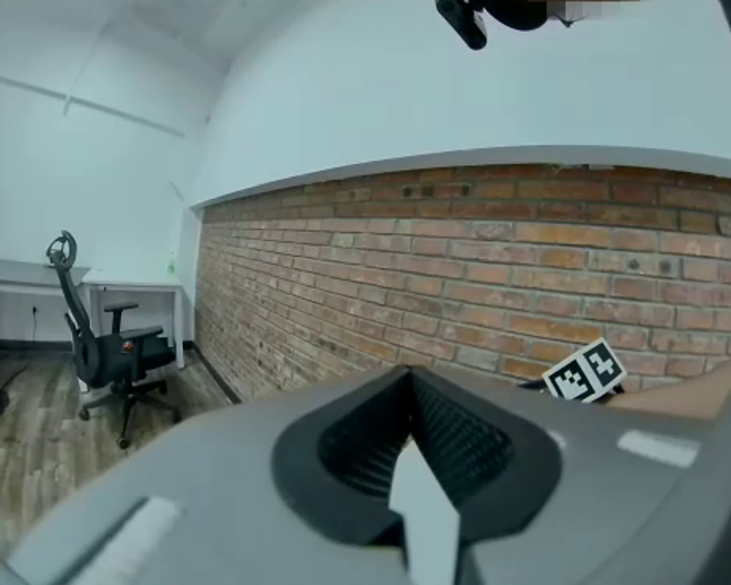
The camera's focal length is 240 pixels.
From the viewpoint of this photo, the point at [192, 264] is 2.08 m away.
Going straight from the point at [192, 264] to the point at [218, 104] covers 1.54 m.
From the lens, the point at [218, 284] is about 1.69 m away.
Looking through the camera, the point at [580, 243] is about 0.40 m away.
